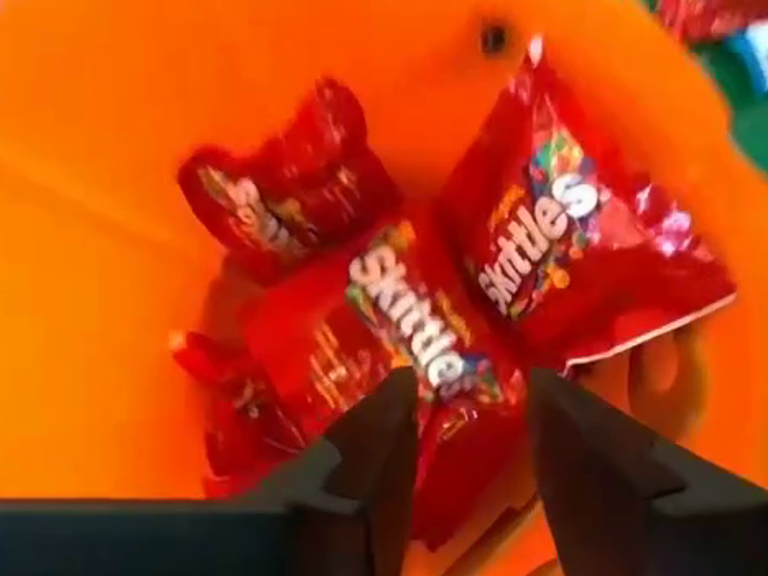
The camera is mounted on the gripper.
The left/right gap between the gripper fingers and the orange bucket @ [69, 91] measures 3.6 inches left.
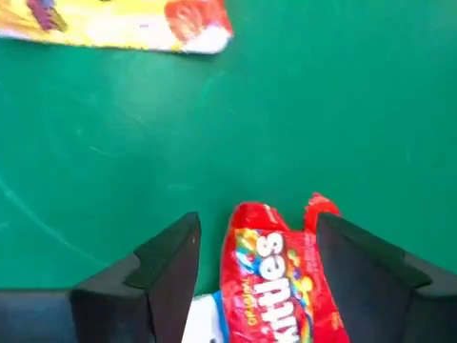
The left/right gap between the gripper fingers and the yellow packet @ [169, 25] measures 1.4 inches left.
